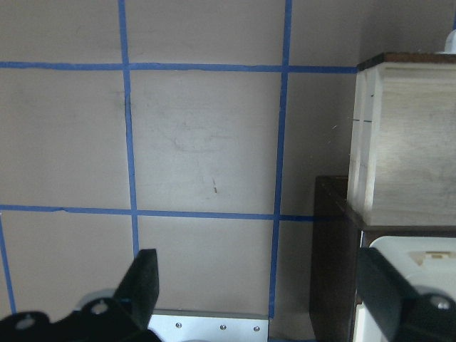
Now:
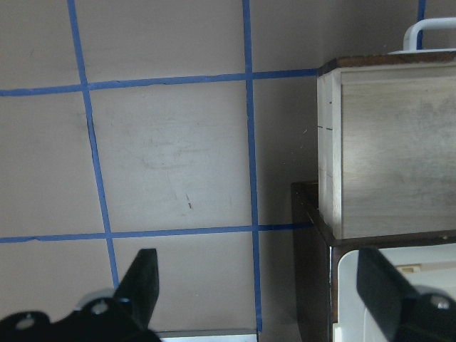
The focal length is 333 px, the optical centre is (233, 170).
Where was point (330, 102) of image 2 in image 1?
[372, 96]
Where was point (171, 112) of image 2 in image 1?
[206, 98]
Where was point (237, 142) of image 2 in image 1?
[267, 131]
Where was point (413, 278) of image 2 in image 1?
[443, 265]
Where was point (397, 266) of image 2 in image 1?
[427, 254]
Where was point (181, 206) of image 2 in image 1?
[207, 190]
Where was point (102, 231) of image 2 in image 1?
[129, 207]
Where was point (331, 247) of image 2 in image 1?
[363, 231]
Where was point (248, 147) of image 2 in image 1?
[277, 137]
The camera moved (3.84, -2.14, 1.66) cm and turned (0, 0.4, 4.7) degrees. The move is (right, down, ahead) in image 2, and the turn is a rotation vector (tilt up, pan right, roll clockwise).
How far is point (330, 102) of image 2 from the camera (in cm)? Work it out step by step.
Same point in image 1: (372, 96)
Lens distortion: small
Without the rotation = (372, 96) rotated by (0, -0.4, -4.7) degrees = (363, 85)
Disparity in x = 363 - 330 = 33 px
Pixels from centre = 363 - 233 = 130 px
Depth = (focal length * move right - pixels from centre * move ahead) / disparity = (333 * 3.84 - 130 * 1.66) / 33 = (1278.72 - 215.8) / 33 = 1062.92 / 33 = 32.2 cm
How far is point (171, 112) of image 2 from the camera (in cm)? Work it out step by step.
Same point in image 1: (206, 98)
Lens distortion: small
Without the rotation = (206, 98) rotated by (0, -0.4, -4.7) degrees = (198, 101)
Disparity in x = 198 - 171 = 27 px
Pixels from centre = 198 - 233 = -35 px
Depth = (focal length * move right - pixels from centre * move ahead) / disparity = (333 * 3.84 - (-35) * 1.66) / 27 = (1278.72 - (-58.1)) / 27 = 1336.82 / 27 = 49.5 cm
